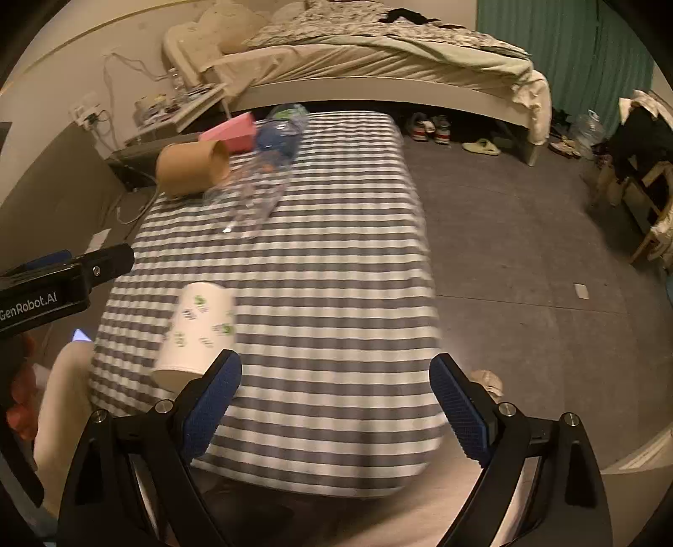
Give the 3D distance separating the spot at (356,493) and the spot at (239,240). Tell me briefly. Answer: Best guess: 276 mm.
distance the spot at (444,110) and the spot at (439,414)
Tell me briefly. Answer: Roughly 1683 mm in a straight line.
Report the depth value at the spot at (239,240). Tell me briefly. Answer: Close to 281 mm.
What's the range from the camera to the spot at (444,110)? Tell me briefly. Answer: I'd say 1236 mm.
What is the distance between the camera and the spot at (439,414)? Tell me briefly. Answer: Roughly 171 mm from the viewpoint.
